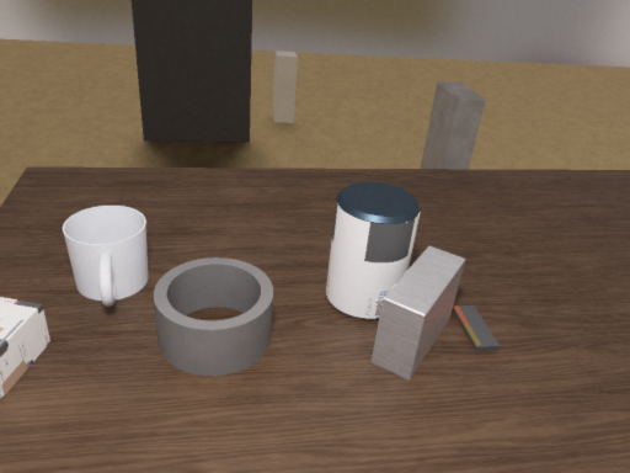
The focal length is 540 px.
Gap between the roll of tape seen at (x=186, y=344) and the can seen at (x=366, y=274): 0.064m
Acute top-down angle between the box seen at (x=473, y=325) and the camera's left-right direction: 81 degrees
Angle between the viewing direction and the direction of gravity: 59 degrees
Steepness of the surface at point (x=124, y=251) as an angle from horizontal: 88 degrees
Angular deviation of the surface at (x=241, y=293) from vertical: 0 degrees
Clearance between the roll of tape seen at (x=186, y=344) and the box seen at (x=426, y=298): 0.088m
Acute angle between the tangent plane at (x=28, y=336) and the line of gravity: 0 degrees
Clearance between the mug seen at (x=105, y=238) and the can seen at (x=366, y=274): 0.172m
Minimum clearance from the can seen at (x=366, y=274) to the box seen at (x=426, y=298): 0.010m
